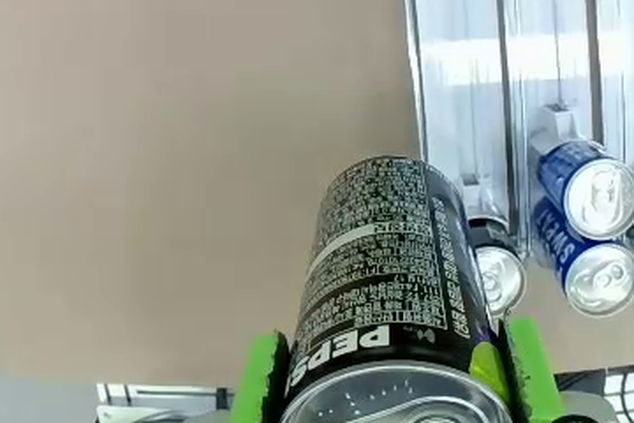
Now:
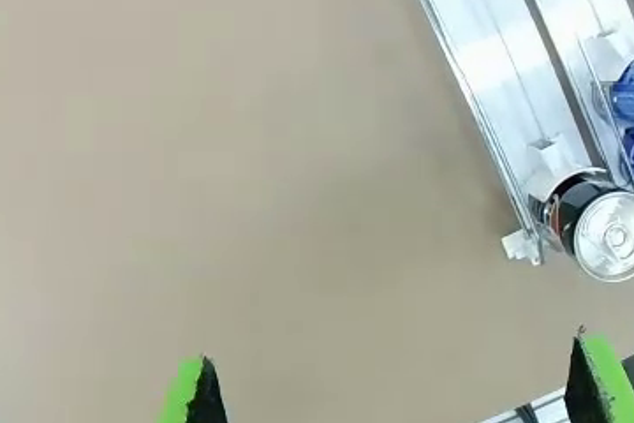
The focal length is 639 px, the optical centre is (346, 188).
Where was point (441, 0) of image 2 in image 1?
[429, 30]
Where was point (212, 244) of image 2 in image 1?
[173, 164]
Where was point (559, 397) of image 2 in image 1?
hidden
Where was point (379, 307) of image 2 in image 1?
[293, 263]
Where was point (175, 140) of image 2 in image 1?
[170, 69]
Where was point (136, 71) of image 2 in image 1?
[156, 0]
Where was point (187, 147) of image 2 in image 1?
[179, 78]
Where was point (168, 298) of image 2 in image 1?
[123, 197]
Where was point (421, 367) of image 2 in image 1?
hidden
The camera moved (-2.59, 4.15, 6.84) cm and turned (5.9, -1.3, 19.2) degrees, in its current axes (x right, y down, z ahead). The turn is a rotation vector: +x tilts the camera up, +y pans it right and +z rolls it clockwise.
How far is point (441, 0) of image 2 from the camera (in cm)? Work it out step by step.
Match in image 1: (429, 30)
Lens distortion: too large to triangulate
Depth: about 43.7 cm
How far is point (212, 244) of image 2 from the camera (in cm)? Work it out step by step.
Match in image 1: (173, 164)
Lens distortion: small
Without the rotation = (173, 164) rotated by (-5.9, 1.3, -19.2) degrees = (200, 285)
Disparity in y = 285 - 244 = 41 px
Pixels from centre = 285 - 188 = 97 px
Depth = (focal length * move down - pixels from centre * move ahead) / disparity = (639 * 4.15 - 97 * 6.84) / 41 = (2651.85 - 663.48) / 41 = 1988.37 / 41 = 48.5 cm
